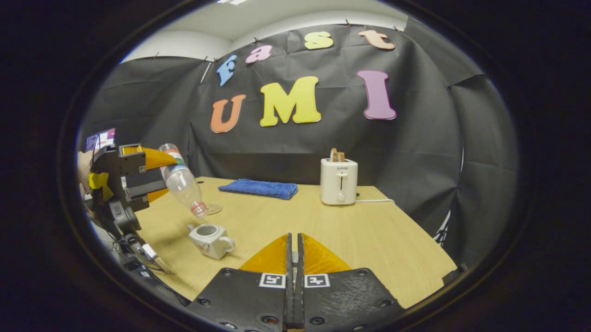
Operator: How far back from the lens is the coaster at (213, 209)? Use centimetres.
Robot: 41.3 centimetres
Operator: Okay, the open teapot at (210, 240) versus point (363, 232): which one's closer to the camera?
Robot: the open teapot at (210, 240)
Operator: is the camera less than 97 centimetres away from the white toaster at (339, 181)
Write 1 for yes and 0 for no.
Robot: 1
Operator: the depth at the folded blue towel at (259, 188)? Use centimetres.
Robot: 61.0 centimetres
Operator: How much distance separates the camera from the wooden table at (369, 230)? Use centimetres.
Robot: 29.0 centimetres
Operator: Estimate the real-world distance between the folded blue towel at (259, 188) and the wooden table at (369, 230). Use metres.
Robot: 0.468 metres
